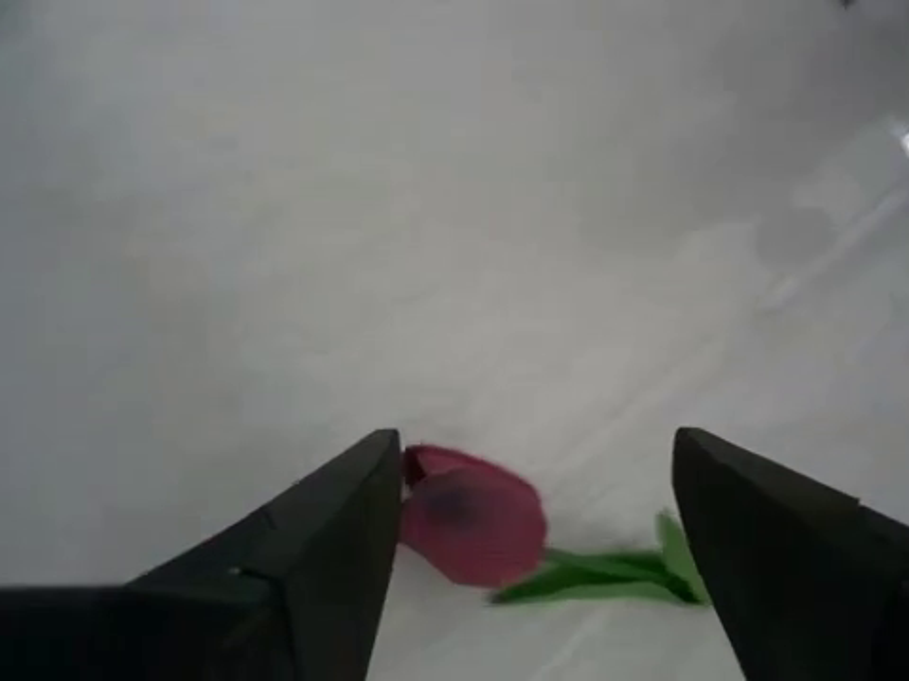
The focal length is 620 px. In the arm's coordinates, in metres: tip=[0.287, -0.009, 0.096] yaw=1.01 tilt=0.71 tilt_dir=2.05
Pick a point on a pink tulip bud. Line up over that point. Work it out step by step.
Pink tulip bud: at (472, 515)
Spot straight below the gripper: (430, 469)
Offset right in the image ~ 0.011 m
Offset up in the image ~ -0.012 m
Image right, in the arm's axes = (cos(yaw), sin(yaw)) = (cos(1.01), sin(1.01)) = (0.532, 0.847)
Image up, in the arm's axes = (-sin(yaw), cos(yaw)) = (-0.847, 0.532)
Move = offset right * image right + offset up * image up = 0.011 * (0.532, 0.847) + (-0.012) * (-0.847, 0.532) = (0.016, 0.003) m
New position = tip + move = (0.287, -0.009) + (0.016, 0.003) = (0.303, -0.006) m
Length of the move = sqrt(0.016**2 + 0.003**2) = 0.016 m
Lined up before moving (within 0.02 m)? 0.016 < 0.02, so yes
